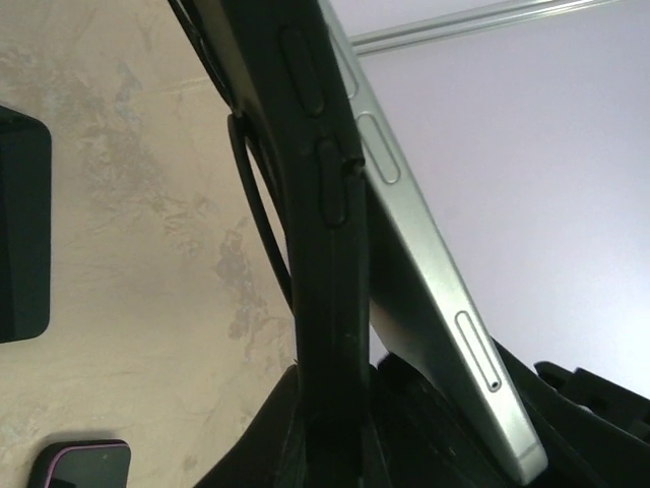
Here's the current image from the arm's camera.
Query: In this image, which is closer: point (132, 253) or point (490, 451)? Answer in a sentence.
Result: Point (490, 451) is nearer the lens.
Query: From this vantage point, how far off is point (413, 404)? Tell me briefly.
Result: Estimated at 8.3 cm.
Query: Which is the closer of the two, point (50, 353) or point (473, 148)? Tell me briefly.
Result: Going with point (50, 353).
